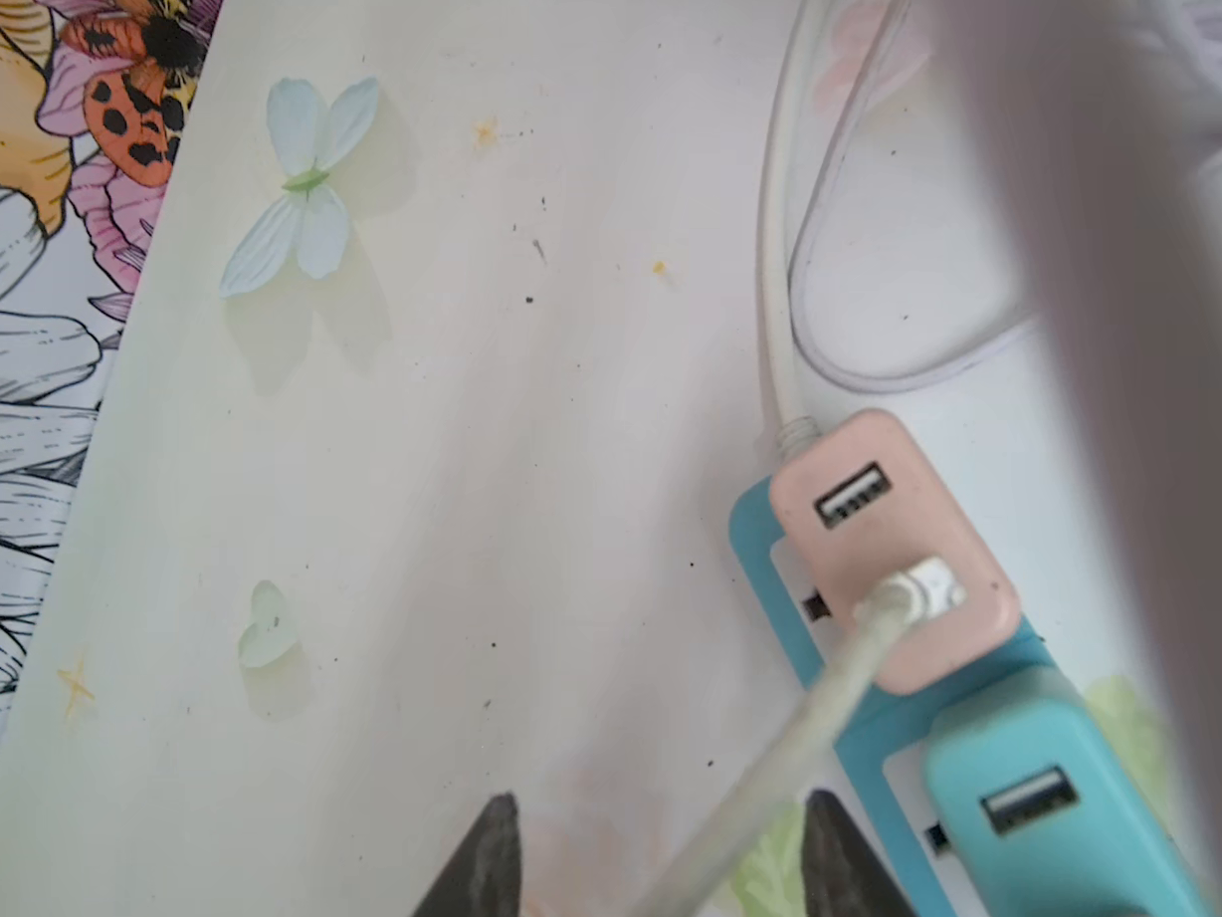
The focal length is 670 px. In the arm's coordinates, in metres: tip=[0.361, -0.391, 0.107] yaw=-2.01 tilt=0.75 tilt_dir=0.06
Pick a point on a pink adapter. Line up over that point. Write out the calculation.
Pink adapter: at (894, 552)
Going straight down, the gripper lands at: (816, 714)
Gap right in the image ≈ 0.031 m
Gap up in the image ≈ 0.038 m
Image right, in the arm's axes = (cos(yaw), sin(yaw)) = (cos(-2.01), sin(-2.01)) = (-0.425, -0.905)
Image up, in the arm's axes = (-sin(yaw), cos(yaw)) = (0.905, -0.425)
Move = gap right × image right + gap up × image up = 0.031 × (-0.425, -0.905) + 0.038 × (0.905, -0.425) = (0.021, -0.044) m
Goal = tip + move = (0.361, -0.391) + (0.021, -0.044) = (0.382, -0.435) m
Length of the move = √(0.021² + (-0.044)²) = 0.049 m
Already lined up (within 0.02 m)? 0.049 ≥ 0.02, so no
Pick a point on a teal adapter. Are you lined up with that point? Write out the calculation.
Teal adapter: at (1024, 831)
Going straight down, the gripper lands at: (816, 714)
Gap right in the image ≈ 0.047 m
Gap up in the image ≈ 0.000 m
Image right, in the arm's axes = (cos(yaw), sin(yaw)) = (cos(-2.01), sin(-2.01)) = (-0.425, -0.905)
Image up, in the arm's axes = (-sin(yaw), cos(yaw)) = (0.905, -0.425)
Move = gap right × image right + gap up × image up = 0.047 × (-0.425, -0.905) + 0.000 × (0.905, -0.425) = (-0.020, -0.043) m
Goal = tip + move = (0.361, -0.391) + (-0.020, -0.043) = (0.341, -0.434) m
Length of the move = √((-0.020)² + (-0.043)²) = 0.047 m
Lined up (within 0.02 m)? 0.047 ≥ 0.02, so no
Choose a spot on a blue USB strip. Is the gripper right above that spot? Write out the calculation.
Blue USB strip: at (880, 760)
Going straight down, the gripper lands at: (816, 714)
Gap right in the image ≈ 0.020 m
Gap up in the image ≈ -0.004 m
Image right, in the arm's axes = (cos(yaw), sin(yaw)) = (cos(-2.01), sin(-2.01)) = (-0.425, -0.905)
Image up, in the arm's axes = (-sin(yaw), cos(yaw)) = (0.905, -0.425)
Move = gap right × image right + gap up × image up = 0.020 × (-0.425, -0.905) + (-0.004) × (0.905, -0.425) = (-0.012, -0.016) m
Goal = tip + move = (0.361, -0.391) + (-0.012, -0.016) = (0.349, -0.407) m
Length of the move = √((-0.012)² + (-0.016)²) = 0.02000 m
Lined up (within 0.02 m)? 0.02000 ≥ 0.02, so no
